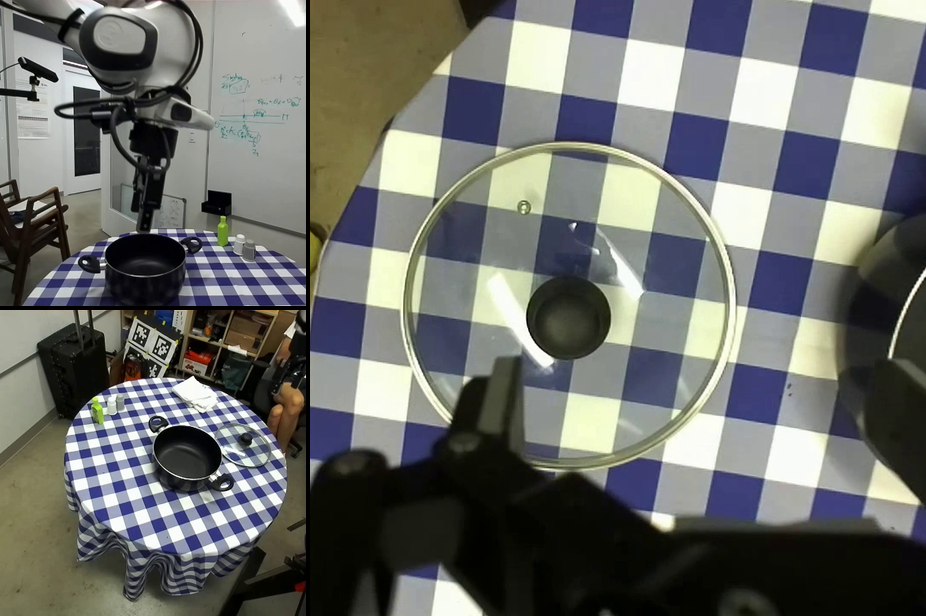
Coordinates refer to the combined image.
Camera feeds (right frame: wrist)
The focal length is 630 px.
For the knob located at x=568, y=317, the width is 5.9 centimetres.
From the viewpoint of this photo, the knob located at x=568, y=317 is 41.5 centimetres away.
